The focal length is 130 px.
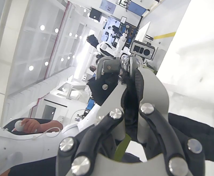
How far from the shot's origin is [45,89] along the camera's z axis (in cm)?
566.9

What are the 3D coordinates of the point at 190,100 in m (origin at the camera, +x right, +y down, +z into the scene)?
(0.220, 0.036, 0.312)

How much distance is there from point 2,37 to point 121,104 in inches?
178.30

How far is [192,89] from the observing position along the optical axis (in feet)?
0.987

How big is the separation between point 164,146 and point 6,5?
179.73 inches

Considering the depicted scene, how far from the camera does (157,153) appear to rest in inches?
2.84

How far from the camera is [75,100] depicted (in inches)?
230.95

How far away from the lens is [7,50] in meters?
3.605

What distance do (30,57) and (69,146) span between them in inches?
210.25

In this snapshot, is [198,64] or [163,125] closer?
[163,125]

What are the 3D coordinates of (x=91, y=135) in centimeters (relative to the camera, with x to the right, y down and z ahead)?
(-0.8, 2.7, 7.6)

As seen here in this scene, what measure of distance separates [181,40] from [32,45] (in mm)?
5100

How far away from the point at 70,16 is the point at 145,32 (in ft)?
15.582

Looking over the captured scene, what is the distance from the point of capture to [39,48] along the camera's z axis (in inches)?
193.85

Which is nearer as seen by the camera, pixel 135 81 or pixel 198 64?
pixel 135 81

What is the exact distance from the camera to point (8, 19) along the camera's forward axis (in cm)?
343.2

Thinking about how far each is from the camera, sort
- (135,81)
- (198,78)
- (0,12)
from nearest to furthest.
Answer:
(135,81)
(198,78)
(0,12)

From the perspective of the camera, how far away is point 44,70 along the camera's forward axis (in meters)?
5.757

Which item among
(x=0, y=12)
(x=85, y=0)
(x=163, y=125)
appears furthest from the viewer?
(x=85, y=0)

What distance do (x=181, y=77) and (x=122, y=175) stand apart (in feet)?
1.281

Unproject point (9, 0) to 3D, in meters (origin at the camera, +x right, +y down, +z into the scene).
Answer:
(-2.422, -2.156, 3.295)

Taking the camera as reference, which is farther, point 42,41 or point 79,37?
point 79,37

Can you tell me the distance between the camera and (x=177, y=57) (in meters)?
0.430
